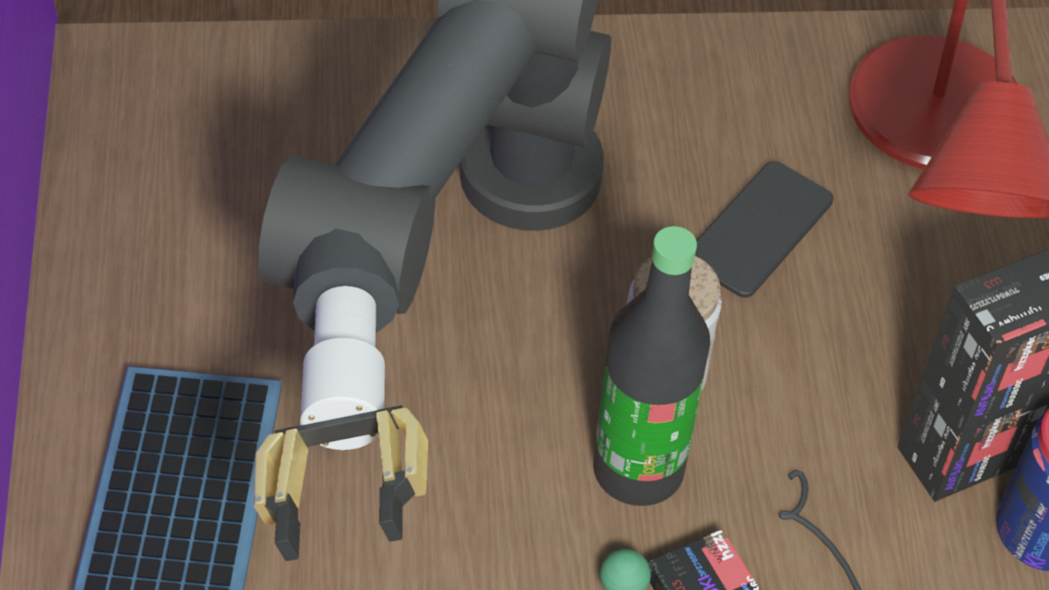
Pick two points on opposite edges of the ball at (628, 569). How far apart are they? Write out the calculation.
Real size ≈ 3.8 cm
Opposite edges: (601, 569), (650, 569)
Apparent size = 650 - 601 = 49 px
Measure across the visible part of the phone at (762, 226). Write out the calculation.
Real size ≈ 7.2 cm
Opposite edges: (732, 201), (790, 251)
Apparent size = √((790 - 732)² + (251 - 201)²) = 77 px
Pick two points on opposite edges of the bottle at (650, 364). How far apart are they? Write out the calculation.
Real size ≈ 7.5 cm
Opposite edges: (606, 356), (704, 375)
Apparent size = √((704 - 606)² + (375 - 356)²) = 100 px
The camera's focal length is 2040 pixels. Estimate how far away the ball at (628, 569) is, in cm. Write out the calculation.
Depth = focal length × real size / apparent size = 2040 × 3.8 / 49 = 158.2 cm
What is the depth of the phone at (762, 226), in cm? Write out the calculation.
Depth = focal length × real size / apparent size = 2040 × 7.2 / 77 = 190.8 cm
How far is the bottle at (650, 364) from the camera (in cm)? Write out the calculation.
Depth = focal length × real size / apparent size = 2040 × 7.5 / 100 = 153.0 cm
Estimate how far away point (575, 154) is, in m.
1.831
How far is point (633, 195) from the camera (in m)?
1.851
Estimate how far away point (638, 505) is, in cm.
165.8
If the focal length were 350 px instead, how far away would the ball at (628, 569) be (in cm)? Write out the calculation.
Depth = focal length × real size / apparent size = 350 × 3.8 / 49 = 27.1 cm
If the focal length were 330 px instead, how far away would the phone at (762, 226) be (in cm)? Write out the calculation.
Depth = focal length × real size / apparent size = 330 × 7.2 / 77 = 30.9 cm
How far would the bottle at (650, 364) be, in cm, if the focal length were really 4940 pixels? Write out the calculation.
Depth = focal length × real size / apparent size = 4940 × 7.5 / 100 = 370.5 cm
